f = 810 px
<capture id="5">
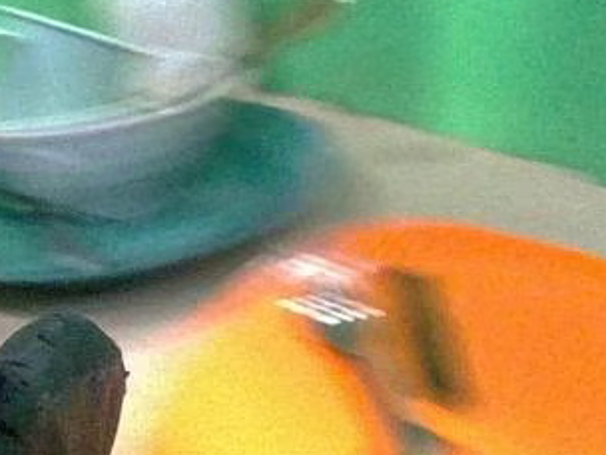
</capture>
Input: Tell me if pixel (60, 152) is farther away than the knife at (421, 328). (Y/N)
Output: Y
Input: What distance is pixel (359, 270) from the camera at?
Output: 32.4 cm
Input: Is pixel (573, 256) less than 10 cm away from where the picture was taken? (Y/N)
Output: N
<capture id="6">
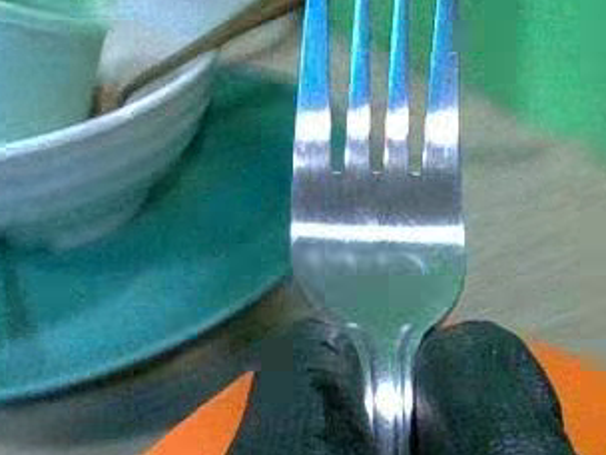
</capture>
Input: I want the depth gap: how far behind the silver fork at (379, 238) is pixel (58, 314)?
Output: 16.7 cm
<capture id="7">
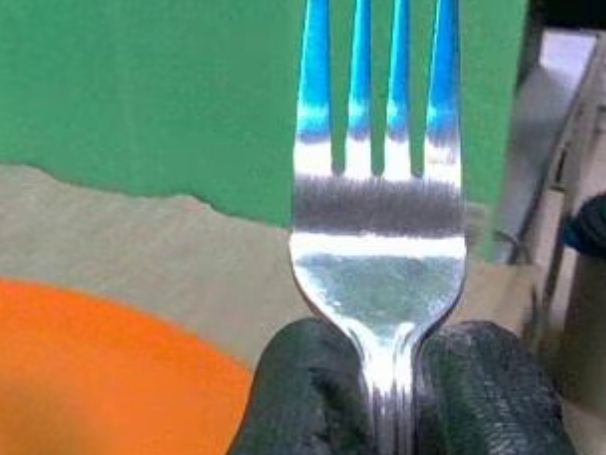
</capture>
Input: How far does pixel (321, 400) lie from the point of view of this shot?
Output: 7.6 cm
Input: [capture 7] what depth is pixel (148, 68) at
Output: 35.9 cm
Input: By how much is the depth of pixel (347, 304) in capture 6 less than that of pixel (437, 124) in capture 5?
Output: 38.1 cm
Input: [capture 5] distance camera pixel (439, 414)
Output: 24.4 cm
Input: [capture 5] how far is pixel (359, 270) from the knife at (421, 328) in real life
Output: 4.6 cm
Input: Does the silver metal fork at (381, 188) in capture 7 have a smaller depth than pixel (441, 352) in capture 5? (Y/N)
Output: Y
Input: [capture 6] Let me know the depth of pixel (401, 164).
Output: 11.9 cm
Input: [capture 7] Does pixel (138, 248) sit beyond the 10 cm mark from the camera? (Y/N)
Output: Y
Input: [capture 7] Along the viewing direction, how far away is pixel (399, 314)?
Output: 10.4 cm
